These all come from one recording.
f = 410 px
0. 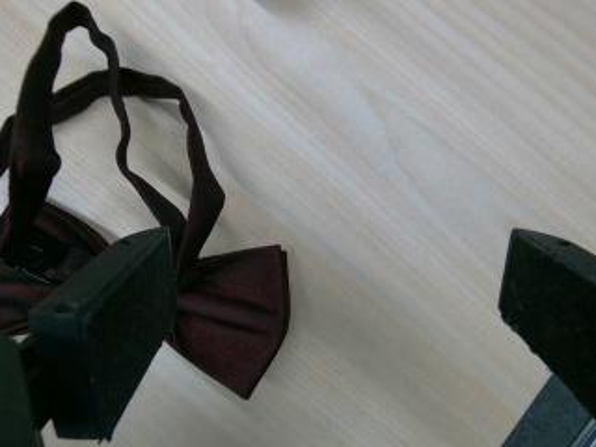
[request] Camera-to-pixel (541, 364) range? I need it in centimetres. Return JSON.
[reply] {"estimate_cm": 18.2}
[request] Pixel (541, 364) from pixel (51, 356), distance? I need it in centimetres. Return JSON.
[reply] {"estimate_cm": 19.6}
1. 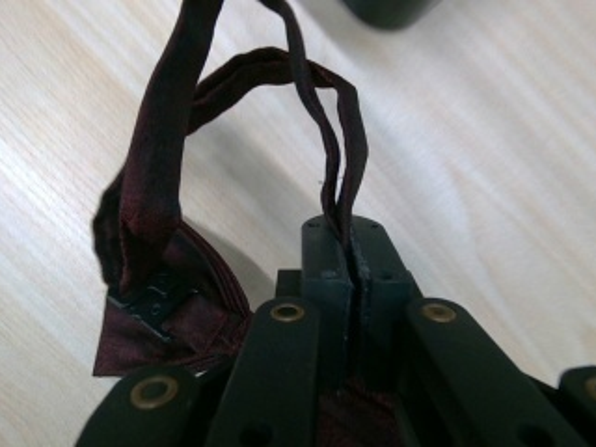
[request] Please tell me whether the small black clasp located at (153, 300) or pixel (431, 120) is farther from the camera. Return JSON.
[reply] {"estimate": "pixel (431, 120)"}
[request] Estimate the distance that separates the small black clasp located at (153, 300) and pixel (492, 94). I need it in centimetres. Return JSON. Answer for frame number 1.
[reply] {"estimate_cm": 15.0}
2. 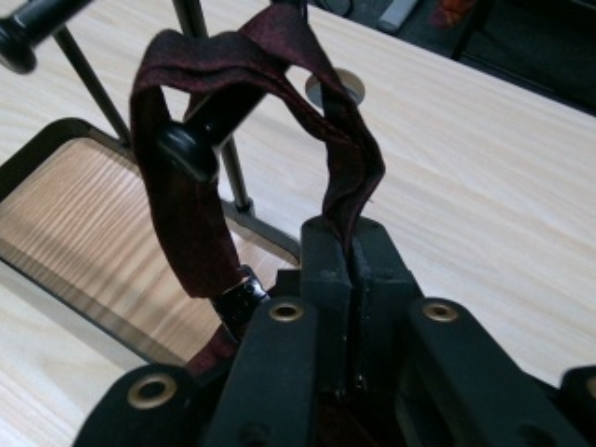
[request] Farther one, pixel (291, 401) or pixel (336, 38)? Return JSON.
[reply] {"estimate": "pixel (336, 38)"}
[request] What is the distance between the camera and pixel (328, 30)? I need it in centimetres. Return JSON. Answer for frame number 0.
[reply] {"estimate_cm": 18.3}
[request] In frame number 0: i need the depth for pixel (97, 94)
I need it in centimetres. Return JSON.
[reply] {"estimate_cm": 17.4}
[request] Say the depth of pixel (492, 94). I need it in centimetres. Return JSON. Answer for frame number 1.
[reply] {"estimate_cm": 16.1}
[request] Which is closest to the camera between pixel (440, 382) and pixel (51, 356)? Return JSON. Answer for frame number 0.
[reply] {"estimate": "pixel (51, 356)"}
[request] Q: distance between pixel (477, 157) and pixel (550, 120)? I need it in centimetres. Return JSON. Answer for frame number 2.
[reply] {"estimate_cm": 7.9}
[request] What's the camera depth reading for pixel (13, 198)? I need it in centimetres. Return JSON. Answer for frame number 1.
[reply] {"estimate_cm": 14.7}
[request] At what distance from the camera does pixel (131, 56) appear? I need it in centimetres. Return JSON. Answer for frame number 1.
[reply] {"estimate_cm": 15.1}
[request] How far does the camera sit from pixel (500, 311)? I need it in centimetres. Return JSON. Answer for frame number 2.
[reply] {"estimate_cm": 25.4}
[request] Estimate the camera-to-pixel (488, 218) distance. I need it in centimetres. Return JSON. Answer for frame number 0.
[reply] {"estimate_cm": 18.4}
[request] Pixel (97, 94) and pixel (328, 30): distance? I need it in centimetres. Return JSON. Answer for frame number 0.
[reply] {"estimate_cm": 10.5}
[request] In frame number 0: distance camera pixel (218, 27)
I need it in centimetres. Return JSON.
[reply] {"estimate_cm": 18.0}
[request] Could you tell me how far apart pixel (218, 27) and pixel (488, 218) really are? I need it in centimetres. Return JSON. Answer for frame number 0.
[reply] {"estimate_cm": 14.9}
